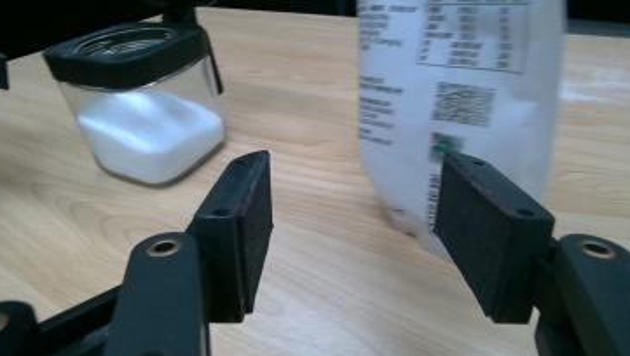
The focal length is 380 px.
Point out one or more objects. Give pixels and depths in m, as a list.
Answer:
- jar [142, 103]: 0.210 m
- pouch [461, 70]: 0.137 m

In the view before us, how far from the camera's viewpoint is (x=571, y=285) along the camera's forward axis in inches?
2.44

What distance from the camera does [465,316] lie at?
5.99 inches

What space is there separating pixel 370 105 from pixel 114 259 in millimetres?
147

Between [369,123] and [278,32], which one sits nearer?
[369,123]

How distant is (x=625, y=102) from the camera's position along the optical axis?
0.942 ft

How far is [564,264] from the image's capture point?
0.215 feet

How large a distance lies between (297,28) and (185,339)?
52.3 cm

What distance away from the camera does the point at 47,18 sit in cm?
84.8

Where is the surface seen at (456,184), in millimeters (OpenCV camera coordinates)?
(36, 2, 95)

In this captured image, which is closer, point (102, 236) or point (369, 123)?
point (369, 123)

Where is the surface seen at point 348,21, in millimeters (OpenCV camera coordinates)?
(47, -222, 532)

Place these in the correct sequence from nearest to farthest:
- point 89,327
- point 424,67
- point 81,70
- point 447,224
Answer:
1. point 89,327
2. point 447,224
3. point 424,67
4. point 81,70

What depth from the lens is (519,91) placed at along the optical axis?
12.6cm

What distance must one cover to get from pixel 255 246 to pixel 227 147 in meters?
0.20

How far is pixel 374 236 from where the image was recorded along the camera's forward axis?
193mm

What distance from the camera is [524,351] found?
13.9cm

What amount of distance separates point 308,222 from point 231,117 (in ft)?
0.48
